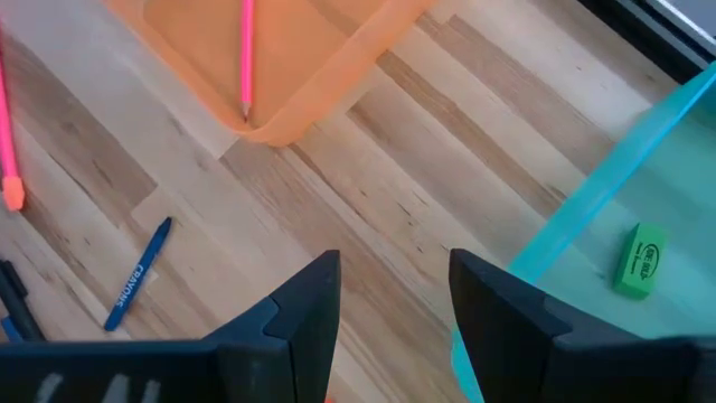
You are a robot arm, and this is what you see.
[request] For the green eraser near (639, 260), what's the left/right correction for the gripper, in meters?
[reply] Right 0.174 m
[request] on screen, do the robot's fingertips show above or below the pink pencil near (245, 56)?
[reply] Below
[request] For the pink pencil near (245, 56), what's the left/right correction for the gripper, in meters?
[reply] Left 0.101 m
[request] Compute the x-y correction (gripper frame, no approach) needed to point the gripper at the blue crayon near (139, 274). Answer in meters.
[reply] Left 0.173 m and down 0.084 m
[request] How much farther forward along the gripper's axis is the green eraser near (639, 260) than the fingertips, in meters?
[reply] 0.118 m
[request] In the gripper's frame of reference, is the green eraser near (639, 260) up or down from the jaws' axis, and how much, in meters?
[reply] Down 0.066 m
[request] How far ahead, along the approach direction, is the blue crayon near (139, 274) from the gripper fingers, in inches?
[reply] 5.0 in
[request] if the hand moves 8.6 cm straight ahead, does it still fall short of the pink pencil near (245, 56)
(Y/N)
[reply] Y
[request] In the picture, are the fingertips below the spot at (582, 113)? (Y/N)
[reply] Y
